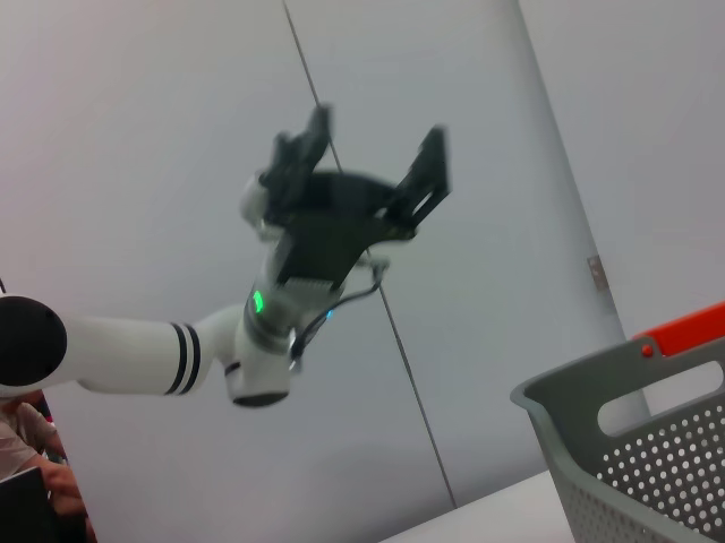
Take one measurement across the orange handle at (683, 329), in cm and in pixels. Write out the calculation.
True size ≈ 2.4 cm
Edge pixels: (679, 318), (690, 347)
Size in pixels = √((690 − 679)² + (347 − 318)²) = 31 px
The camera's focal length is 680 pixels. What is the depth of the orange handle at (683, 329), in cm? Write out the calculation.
Distance = focal length × true size / size in pixels = 680 × 2.4 / 31 = 52.6 cm
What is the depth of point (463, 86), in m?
0.809
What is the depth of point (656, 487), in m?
0.519
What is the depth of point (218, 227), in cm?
78.5
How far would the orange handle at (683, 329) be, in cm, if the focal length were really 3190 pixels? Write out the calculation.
Distance = focal length × true size / size in pixels = 3190 × 2.4 / 31 = 247.0 cm
